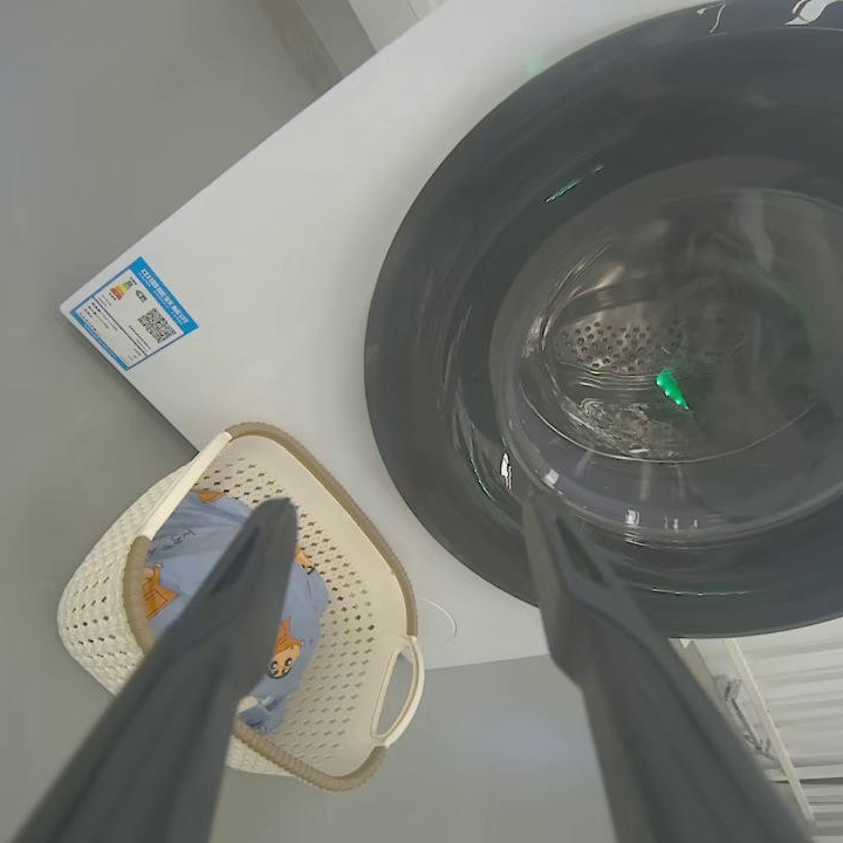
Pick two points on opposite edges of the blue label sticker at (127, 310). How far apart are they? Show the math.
Physical span ~ 6.3 cm
Endpoints: (107, 285), (159, 350)
Span in the image = sqrt((159 - 107)**2 + (350 - 285)**2) = 83 px
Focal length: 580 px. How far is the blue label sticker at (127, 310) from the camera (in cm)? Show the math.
Depth = focal length * physical span / span in the image = 580 * 6.3 / 83 = 44.0 cm
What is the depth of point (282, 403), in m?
0.492
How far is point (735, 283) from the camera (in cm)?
40.5
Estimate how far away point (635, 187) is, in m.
0.331
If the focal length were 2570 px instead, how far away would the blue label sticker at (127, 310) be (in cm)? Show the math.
Depth = focal length * physical span / span in the image = 2570 * 6.3 / 83 = 195.1 cm
